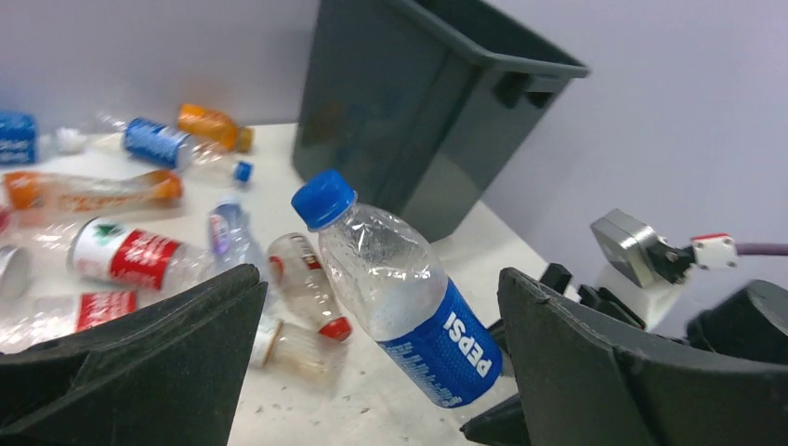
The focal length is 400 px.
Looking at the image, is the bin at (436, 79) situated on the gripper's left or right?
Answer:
right
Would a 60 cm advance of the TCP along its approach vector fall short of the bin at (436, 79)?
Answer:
nope
